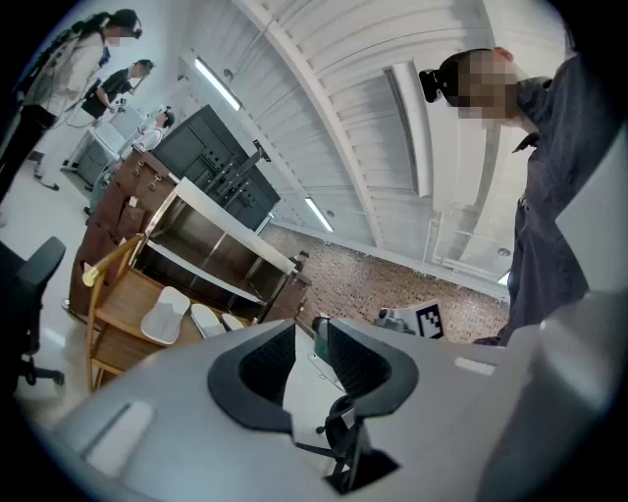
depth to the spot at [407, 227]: 2.60 m.
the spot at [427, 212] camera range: 2.01 m.
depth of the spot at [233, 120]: 2.33 m.
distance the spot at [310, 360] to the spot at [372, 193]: 3.02 m.
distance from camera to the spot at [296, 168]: 3.10 m.
